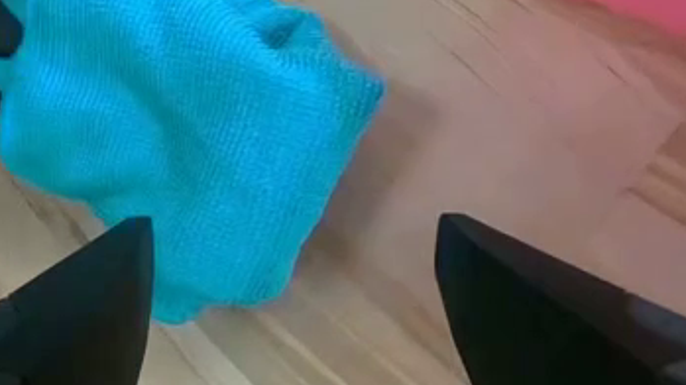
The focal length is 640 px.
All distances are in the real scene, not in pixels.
Euclidean pixel (x=179, y=274)–pixel (x=284, y=301) - 1.3 inches
relative depth pixel (x=323, y=20) wrt pixel (x=637, y=12) - 1.3 inches
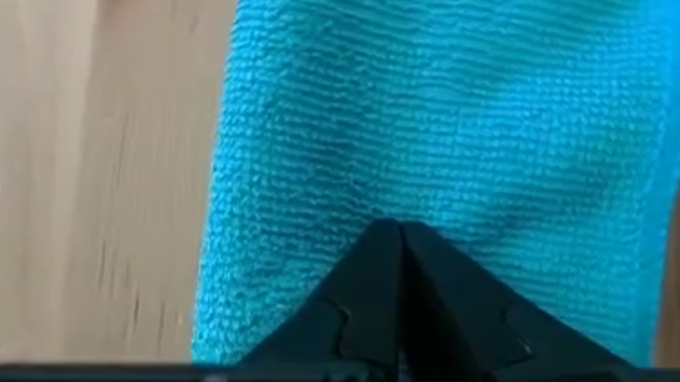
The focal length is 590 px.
Euclidean pixel (x=219, y=334)–pixel (x=556, y=348) - 2.3 inches
relative depth pixel (x=635, y=252) wrt pixel (x=556, y=348) - 1.6 inches
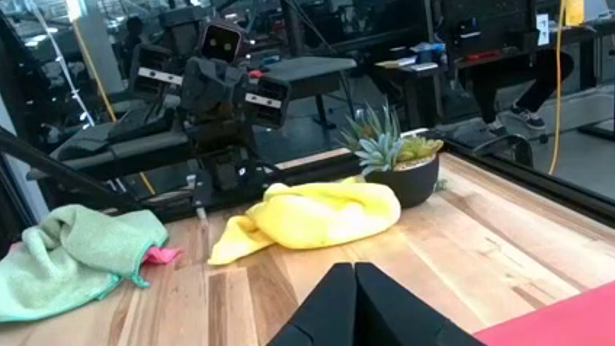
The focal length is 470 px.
Euclidean pixel (x=425, y=249)–pixel (x=207, y=98) - 12.0 inches
relative depth pixel (x=522, y=54) wrt pixel (x=415, y=236) - 80.3 inches
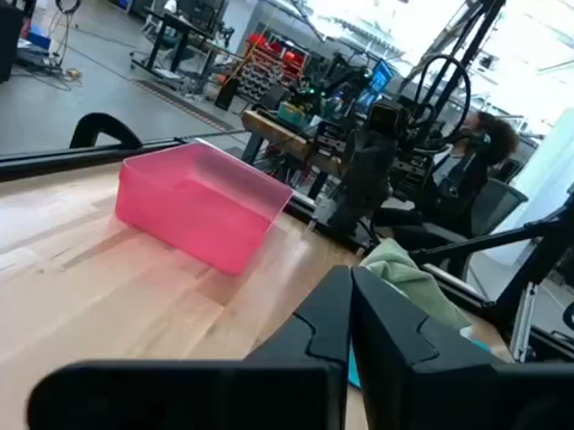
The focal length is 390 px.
Euclidean pixel (x=316, y=24)–pixel (x=154, y=325) - 201.6 inches
relative depth pixel (x=135, y=63) wrt pixel (x=404, y=314) - 206.0 inches
